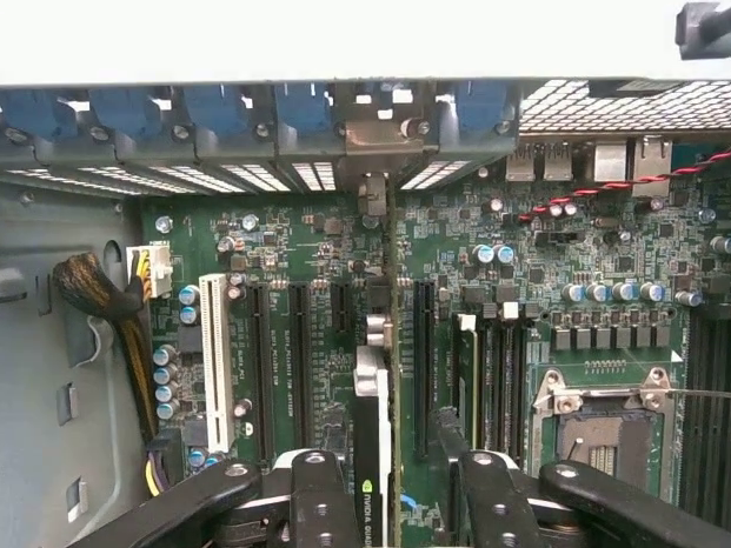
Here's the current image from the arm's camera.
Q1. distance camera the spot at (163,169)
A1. approx. 139 millimetres

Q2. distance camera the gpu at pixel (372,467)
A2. approx. 163 millimetres

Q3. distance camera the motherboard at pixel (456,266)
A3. approx. 232 millimetres

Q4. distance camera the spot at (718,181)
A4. approx. 234 millimetres

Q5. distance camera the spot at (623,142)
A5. approx. 201 millimetres

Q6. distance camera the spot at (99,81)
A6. approx. 76 millimetres

